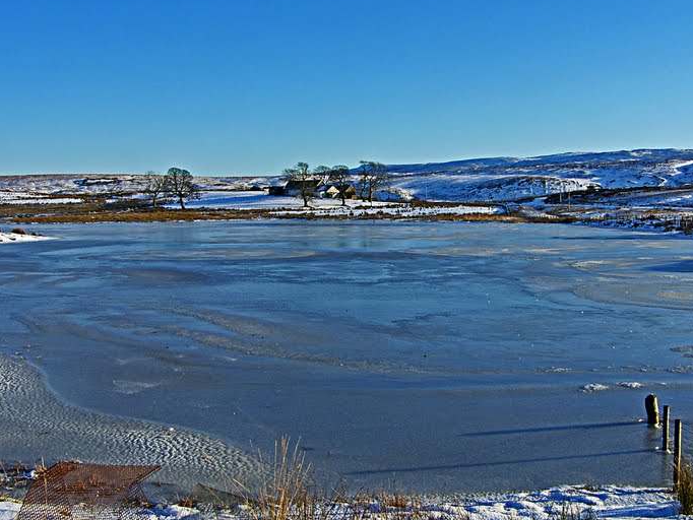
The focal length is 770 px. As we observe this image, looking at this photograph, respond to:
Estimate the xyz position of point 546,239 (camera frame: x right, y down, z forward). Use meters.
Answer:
(10.57, -1.10, 39.91)

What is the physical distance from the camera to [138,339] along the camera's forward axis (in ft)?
43.3

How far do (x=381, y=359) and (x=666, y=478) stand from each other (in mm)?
5335

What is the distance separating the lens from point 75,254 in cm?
3255

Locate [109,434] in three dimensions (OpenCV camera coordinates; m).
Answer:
(-2.42, 1.79, 8.07)

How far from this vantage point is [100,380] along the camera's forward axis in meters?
10.4

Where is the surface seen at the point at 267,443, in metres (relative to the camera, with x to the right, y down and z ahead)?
(-0.78, 1.82, 7.70)

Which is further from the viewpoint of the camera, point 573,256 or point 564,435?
point 573,256

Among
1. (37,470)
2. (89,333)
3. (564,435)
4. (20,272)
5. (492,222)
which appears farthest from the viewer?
(492,222)

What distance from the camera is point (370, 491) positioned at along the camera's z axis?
6.40 m

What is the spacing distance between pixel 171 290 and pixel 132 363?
8264 millimetres

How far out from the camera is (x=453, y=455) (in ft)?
23.8

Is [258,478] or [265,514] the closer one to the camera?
[265,514]

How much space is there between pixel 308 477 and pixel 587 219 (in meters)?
54.6

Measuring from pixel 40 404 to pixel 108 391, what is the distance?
0.86 meters

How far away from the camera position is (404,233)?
49.0m

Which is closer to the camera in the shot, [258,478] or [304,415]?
[258,478]

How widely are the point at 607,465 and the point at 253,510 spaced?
3.55 meters

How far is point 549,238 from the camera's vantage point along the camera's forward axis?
40693 mm

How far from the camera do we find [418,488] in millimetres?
6492

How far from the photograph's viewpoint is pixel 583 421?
26.7 feet

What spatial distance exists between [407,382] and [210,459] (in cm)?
344

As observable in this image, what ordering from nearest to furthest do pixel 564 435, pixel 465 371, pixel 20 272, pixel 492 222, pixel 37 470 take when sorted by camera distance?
pixel 37 470 → pixel 564 435 → pixel 465 371 → pixel 20 272 → pixel 492 222
